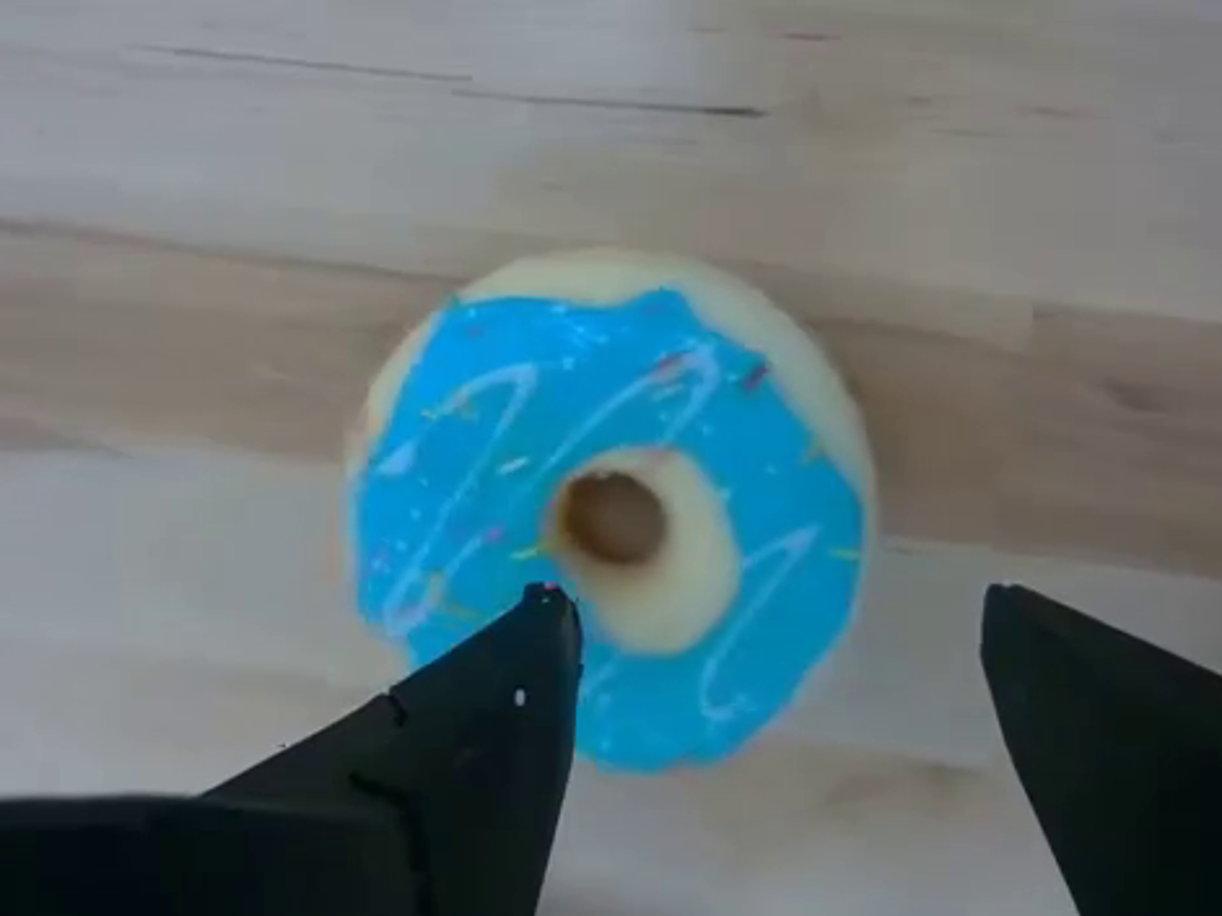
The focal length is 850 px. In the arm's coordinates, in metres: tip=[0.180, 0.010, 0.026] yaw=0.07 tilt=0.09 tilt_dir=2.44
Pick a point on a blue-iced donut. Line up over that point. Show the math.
Blue-iced donut: pixel (618, 541)
Going straight down, the gripper lands at: (783, 575)
Error right in the image ≈ -0.026 m
Error up in the image ≈ 0.000 m
Image right, in the arm's axes = (cos(yaw), sin(yaw)) = (cos(0.07), sin(0.07)) = (0.998, 0.070)
Image up, in the arm's axes = (-sin(yaw), cos(yaw)) = (-0.070, 0.998)
Move = error right × image right + error up × image up = -0.026 × (0.998, 0.070) + 0.000 × (-0.070, 0.998) = (-0.026, -0.002) m
Target = tip + move = (0.180, 0.010) + (-0.026, -0.002) = (0.154, 0.008) m
Distance to move = √((-0.026)² + (-0.002)²) = 0.026 m
Lined up before moving (within 0.02 m)? 0.026 ≥ 0.02, so no
